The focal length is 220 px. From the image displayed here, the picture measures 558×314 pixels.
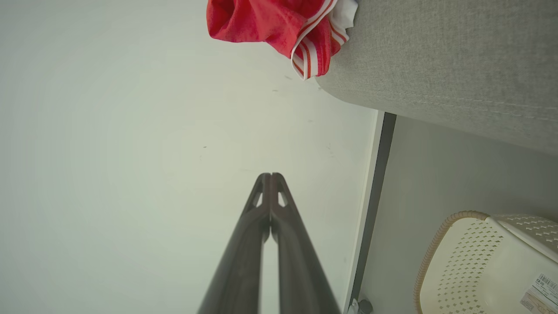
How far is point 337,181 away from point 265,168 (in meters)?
0.25

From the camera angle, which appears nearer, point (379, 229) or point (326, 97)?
point (326, 97)

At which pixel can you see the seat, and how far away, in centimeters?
[436, 57], 14.8 centimeters

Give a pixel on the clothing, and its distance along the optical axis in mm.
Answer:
[279, 26], 216 mm

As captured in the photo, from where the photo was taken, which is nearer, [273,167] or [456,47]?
[456,47]

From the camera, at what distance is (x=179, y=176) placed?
0.66 m

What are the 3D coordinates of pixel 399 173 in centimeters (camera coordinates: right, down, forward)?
(38.2, -0.5, 67.2)

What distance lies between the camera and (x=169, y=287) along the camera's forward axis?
2.805ft

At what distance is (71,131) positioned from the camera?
55.7cm

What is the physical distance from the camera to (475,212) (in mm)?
313

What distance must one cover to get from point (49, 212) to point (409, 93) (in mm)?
990

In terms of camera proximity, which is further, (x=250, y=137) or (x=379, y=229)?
(x=379, y=229)

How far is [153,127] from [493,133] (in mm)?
682

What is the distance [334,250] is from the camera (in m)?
0.88

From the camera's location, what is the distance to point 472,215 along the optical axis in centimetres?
31.7

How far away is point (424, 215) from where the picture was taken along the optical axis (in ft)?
1.93

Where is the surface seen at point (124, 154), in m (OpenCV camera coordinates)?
(-0.453, -0.060, 0.607)

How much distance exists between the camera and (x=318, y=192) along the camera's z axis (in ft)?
2.44

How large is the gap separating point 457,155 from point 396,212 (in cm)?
28.2
